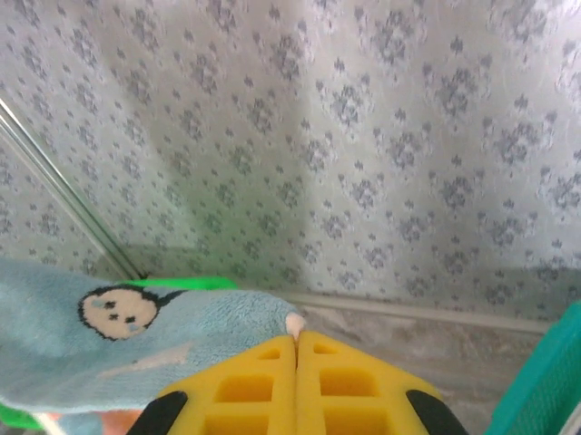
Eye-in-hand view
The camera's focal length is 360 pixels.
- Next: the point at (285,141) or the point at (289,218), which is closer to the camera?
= point at (285,141)
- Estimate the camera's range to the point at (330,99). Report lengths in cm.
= 41.2
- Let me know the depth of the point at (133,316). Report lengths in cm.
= 15.4
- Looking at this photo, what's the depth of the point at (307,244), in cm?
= 60.0
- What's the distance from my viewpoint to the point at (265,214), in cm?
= 58.6
